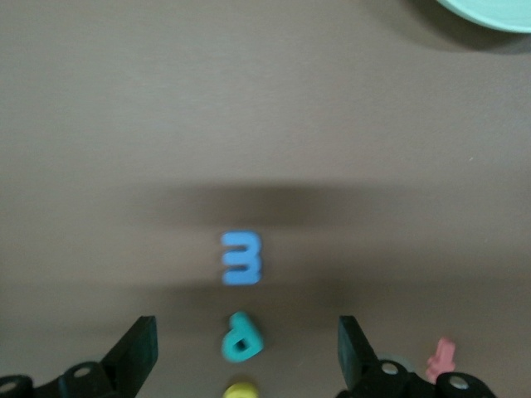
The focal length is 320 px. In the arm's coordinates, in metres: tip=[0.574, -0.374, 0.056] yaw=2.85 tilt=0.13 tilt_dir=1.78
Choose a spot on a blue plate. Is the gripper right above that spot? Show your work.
Blue plate: pixel (509, 16)
Spot straight below the gripper: (247, 275)
Offset right in the image ~ 0.165 m
Offset up in the image ~ 0.162 m
Image right, in the arm's axes = (cos(yaw), sin(yaw)) = (cos(2.85), sin(2.85)) = (-0.958, 0.287)
Image up, in the arm's axes = (-sin(yaw), cos(yaw)) = (-0.287, -0.958)
Move = offset right * image right + offset up * image up = 0.165 * (-0.958, 0.287) + 0.162 * (-0.287, -0.958) = (-0.205, -0.108) m
Target = tip + move = (0.574, -0.374) + (-0.205, -0.108) = (0.369, -0.482) m
Distance to move = sqrt((-0.205)**2 + (-0.108)**2) = 0.232 m
Lined up (within 0.02 m)? 0.232 >= 0.02, so no
